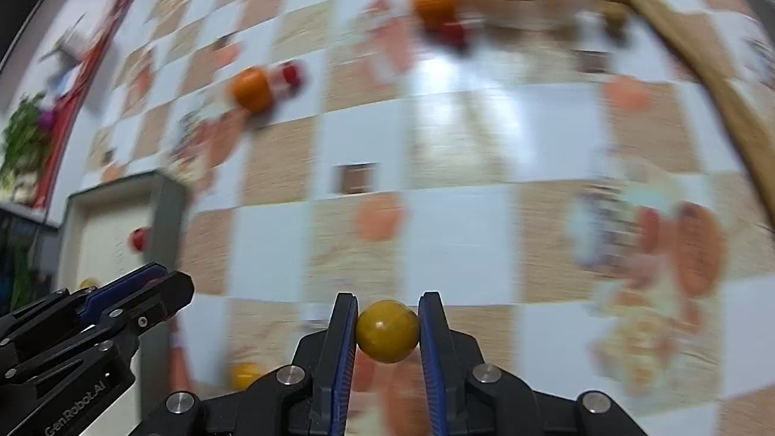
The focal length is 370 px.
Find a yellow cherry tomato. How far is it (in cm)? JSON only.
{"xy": [386, 332], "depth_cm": 10.3}
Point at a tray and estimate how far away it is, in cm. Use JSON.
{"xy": [97, 217], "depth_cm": 32.2}
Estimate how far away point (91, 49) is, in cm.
120.9
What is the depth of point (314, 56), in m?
0.274
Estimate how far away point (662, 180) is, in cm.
16.4
